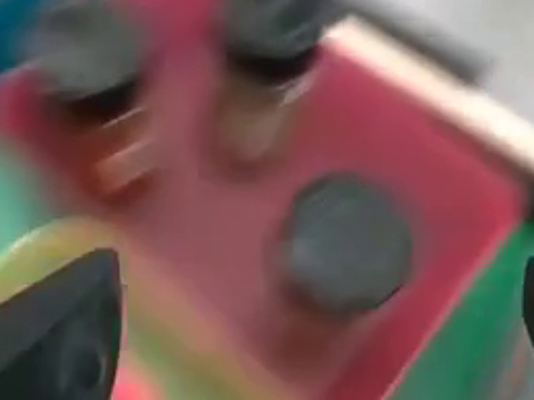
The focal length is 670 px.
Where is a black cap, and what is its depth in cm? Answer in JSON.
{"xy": [345, 225], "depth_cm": 21.4}
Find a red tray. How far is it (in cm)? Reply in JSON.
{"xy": [203, 221], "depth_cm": 31.1}
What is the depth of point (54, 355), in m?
0.08
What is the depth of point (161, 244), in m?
0.30
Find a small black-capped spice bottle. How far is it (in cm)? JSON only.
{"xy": [87, 40], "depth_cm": 22.3}
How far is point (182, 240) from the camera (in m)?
0.30
